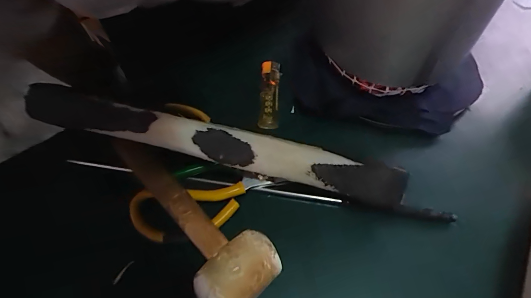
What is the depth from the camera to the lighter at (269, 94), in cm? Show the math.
Edge pixels: (271, 60), (267, 129)
True size across the line of sight ≈ 7.5 cm
Apparent size = √((271 - 267)² + (129 - 60)²) = 69 px
Focal length ≈ 340 px
Depth = focal length × true size / apparent size = 340 × 7.5 / 69 = 37.0 cm
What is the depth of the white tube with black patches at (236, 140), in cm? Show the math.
Edge pixels: (26, 96), (404, 190)
True size across the line of sight ≈ 33.1 cm
Apparent size = √((404 - 26)² + (190 - 96)²) = 390 px
Depth = focal length × true size / apparent size = 340 × 33.1 / 390 = 28.9 cm
